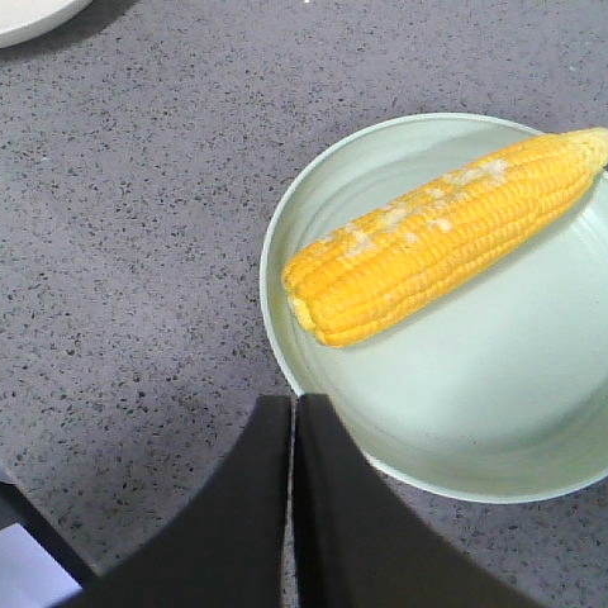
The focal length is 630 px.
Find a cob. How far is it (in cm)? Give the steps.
Location: (447, 234)
Endpoints: (431, 181), (482, 270)
Size in the image = sqrt((482 - 431)^2 + (270 - 181)^2) = 103 px
Physical size: about 4.7 cm
Depth = focal length * physical size / size in the image = 630 * 4.7 / 103 = 28.7 cm
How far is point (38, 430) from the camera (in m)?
0.272
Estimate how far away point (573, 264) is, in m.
0.312
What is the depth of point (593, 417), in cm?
27.6
